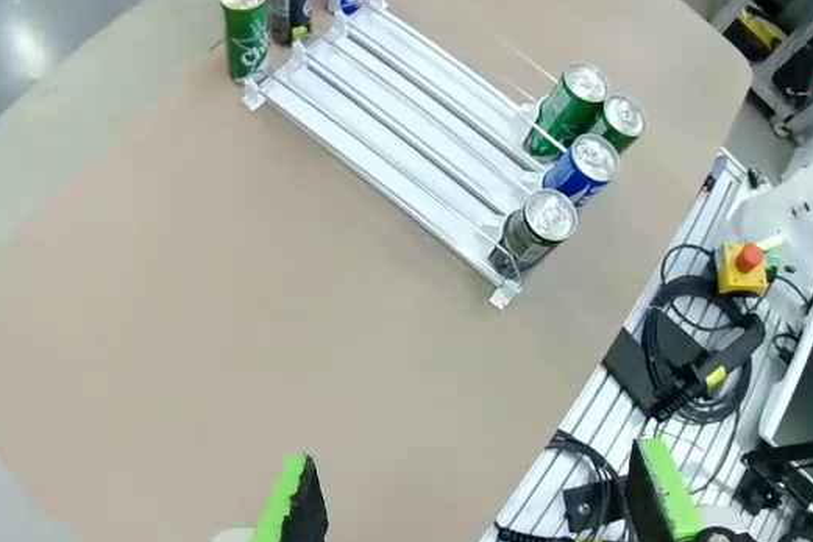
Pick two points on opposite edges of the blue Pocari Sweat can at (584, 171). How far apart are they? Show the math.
Real size: about 4.7 cm
Edge pixels: (565, 154), (602, 187)
Size in pixels = sqrt((602 - 565)^2 + (187 - 154)^2) = 50 px
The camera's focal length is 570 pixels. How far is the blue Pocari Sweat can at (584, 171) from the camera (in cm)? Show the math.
Depth = focal length * real size / size in pixels = 570 * 4.7 / 50 = 53.6 cm
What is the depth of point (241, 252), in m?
0.56
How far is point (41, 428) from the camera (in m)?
0.47
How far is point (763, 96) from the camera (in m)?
2.01
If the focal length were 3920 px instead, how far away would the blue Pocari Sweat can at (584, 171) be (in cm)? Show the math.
Depth = focal length * real size / size in pixels = 3920 * 4.7 / 50 = 368.5 cm
